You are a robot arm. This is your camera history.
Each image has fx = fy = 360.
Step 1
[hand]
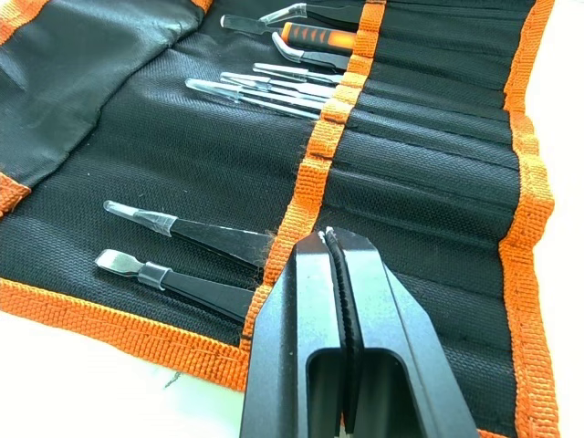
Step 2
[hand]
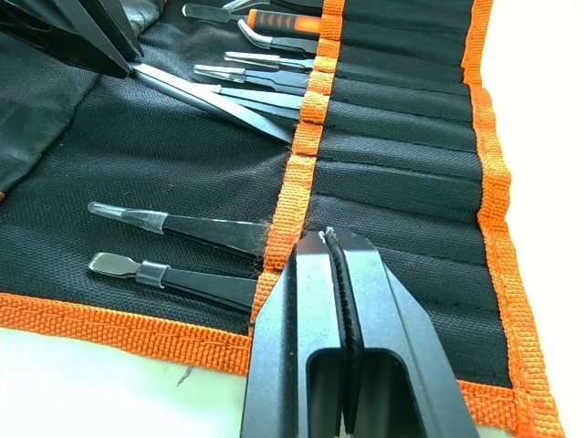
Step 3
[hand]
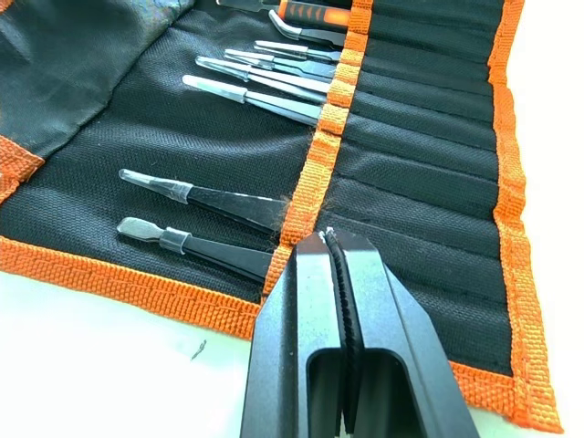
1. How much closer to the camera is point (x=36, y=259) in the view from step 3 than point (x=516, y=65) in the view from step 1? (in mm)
56 millimeters.
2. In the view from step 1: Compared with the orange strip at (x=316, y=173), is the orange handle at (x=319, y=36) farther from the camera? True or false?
True.
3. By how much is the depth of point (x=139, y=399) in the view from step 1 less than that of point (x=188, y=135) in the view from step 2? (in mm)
44 millimeters.
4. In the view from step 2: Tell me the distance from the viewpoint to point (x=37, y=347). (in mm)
89 millimeters.
